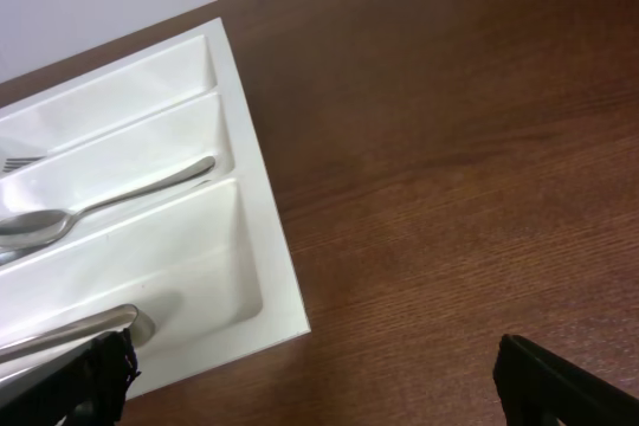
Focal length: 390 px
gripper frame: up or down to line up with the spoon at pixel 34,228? down
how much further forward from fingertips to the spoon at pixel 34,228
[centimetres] 20.1 cm
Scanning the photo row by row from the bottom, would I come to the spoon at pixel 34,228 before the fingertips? no
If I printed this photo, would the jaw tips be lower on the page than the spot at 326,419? no
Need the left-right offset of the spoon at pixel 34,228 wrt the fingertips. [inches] 8.8 in to the left
